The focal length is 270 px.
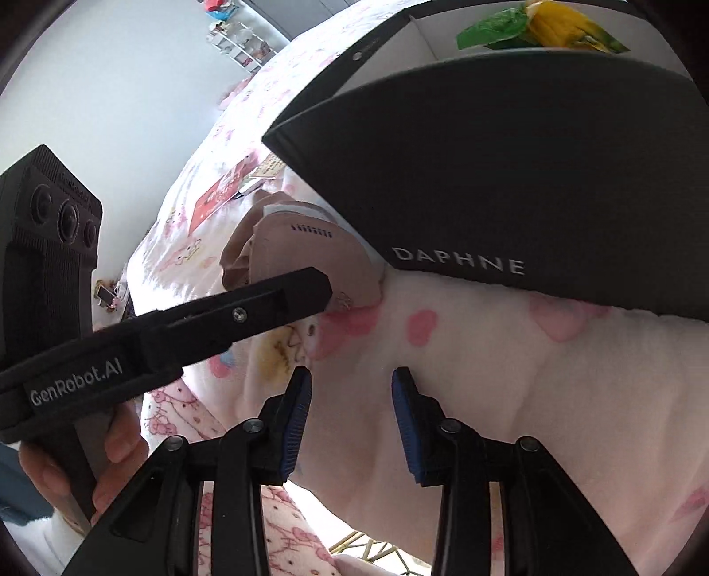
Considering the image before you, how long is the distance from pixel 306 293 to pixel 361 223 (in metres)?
0.043

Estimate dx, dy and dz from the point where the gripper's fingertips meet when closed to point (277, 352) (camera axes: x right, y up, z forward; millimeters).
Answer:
(-46, 6, 36)

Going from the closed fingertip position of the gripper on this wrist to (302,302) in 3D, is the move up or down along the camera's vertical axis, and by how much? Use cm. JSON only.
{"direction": "up", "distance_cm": 3.7}

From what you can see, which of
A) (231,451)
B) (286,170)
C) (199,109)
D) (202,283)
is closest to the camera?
(231,451)

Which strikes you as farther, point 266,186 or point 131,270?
point 131,270

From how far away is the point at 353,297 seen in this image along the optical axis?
13.4 centimetres

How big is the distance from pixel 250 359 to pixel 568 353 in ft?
0.600

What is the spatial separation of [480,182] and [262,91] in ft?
2.318

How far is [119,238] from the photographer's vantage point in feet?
4.698

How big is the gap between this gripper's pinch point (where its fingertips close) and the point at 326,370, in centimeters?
1.9

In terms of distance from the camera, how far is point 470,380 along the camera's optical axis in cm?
9.8

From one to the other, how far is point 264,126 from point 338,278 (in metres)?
0.406

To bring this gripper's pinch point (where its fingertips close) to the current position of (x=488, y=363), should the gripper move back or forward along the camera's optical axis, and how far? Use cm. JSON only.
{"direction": "back", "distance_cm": 3.3}

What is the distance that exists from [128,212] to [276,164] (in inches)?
77.92

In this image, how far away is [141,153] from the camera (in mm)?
1373

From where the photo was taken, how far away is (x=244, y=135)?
41.0 cm

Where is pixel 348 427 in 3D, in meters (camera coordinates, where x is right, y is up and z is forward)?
(-0.001, -0.062, 0.126)

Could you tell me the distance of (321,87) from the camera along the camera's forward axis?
0.099 metres

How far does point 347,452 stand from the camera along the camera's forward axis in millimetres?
124

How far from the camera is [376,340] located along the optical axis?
13.2 cm

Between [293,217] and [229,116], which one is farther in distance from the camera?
[229,116]

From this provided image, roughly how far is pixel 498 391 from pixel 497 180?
0.245 ft

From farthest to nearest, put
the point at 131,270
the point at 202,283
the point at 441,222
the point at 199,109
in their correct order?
the point at 199,109, the point at 131,270, the point at 202,283, the point at 441,222

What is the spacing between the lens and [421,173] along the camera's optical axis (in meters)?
0.079

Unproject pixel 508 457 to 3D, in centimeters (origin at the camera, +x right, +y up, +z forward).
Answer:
(4.5, -4.4, 5.9)

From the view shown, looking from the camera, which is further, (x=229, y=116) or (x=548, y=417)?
(x=229, y=116)

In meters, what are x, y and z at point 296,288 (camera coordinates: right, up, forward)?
(-0.019, 0.005, 0.097)
